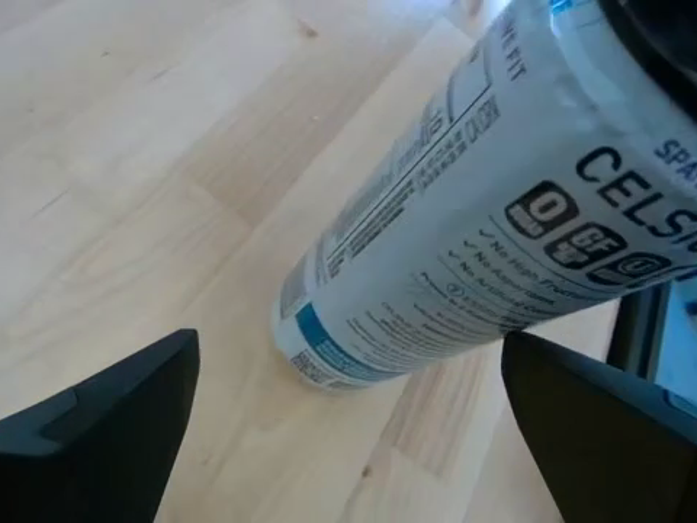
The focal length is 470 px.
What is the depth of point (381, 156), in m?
0.251
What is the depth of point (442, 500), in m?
0.188
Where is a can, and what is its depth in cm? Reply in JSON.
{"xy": [564, 188], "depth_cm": 7.3}
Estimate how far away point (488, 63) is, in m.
0.080
